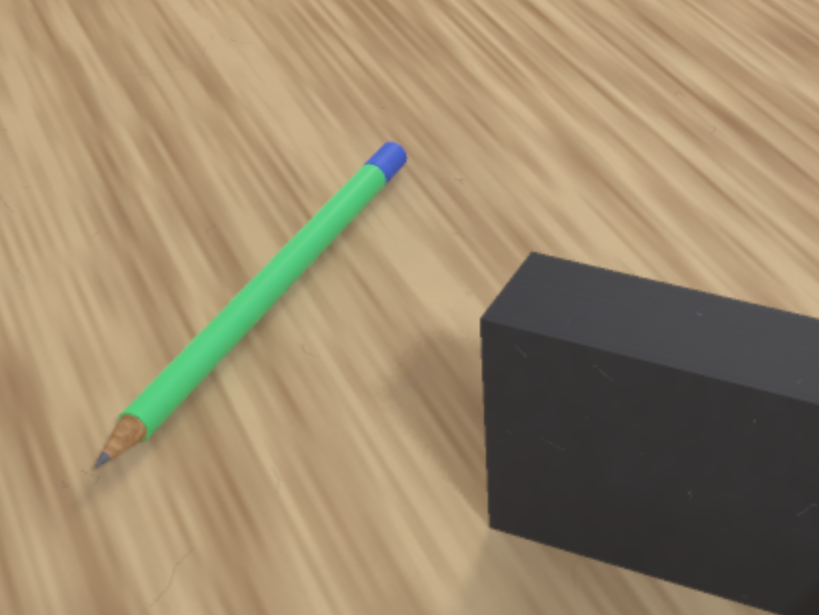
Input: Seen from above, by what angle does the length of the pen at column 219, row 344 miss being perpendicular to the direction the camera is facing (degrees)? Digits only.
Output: 63
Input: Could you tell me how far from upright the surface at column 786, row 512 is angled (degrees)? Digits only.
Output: 0
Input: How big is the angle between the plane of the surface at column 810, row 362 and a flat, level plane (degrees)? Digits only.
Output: 0
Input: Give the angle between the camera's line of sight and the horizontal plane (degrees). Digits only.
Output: 36
